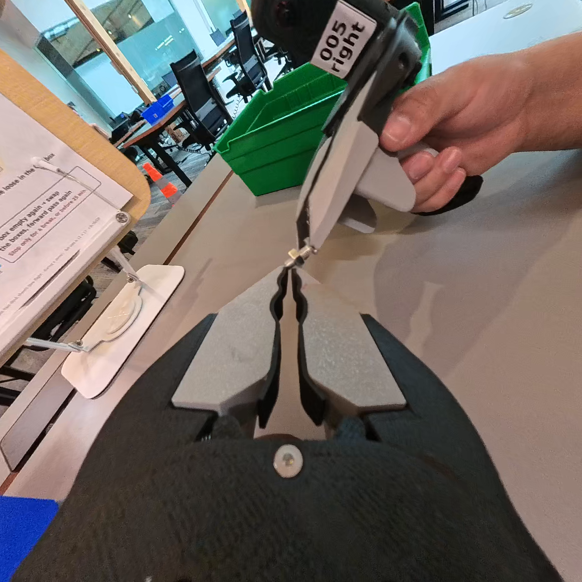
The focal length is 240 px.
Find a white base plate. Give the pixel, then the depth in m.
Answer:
(126, 324), 0.384 m

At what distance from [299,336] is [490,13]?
73.5 centimetres

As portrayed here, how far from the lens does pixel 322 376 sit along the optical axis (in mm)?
71

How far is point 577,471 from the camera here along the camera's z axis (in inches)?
4.74

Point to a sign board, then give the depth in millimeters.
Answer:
(47, 220), 267 millimeters

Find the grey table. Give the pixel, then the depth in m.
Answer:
(472, 315), 0.181 m

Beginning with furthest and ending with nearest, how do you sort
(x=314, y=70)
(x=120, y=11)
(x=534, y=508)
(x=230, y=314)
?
(x=120, y=11), (x=314, y=70), (x=534, y=508), (x=230, y=314)

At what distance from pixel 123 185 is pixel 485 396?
428 millimetres

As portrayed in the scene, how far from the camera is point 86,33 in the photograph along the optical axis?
15.432 feet

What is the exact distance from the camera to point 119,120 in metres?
4.132

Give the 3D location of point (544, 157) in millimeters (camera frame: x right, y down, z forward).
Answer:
(237, -125, 228)

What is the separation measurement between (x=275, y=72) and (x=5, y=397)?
5.358 meters

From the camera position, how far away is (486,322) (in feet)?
0.571

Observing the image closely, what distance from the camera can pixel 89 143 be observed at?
0.296 m

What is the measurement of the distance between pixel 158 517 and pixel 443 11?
13.497ft

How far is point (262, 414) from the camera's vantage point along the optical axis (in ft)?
0.687

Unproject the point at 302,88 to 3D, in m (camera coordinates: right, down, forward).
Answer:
(0.022, -0.373, 0.451)

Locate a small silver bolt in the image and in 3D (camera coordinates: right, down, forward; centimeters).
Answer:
(305,251), at (0.8, -2.2, 13.2)

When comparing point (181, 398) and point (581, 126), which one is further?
point (581, 126)

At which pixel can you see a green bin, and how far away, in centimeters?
(277, 142), 34.3 centimeters

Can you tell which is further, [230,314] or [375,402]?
[230,314]

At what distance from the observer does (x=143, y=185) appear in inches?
13.17
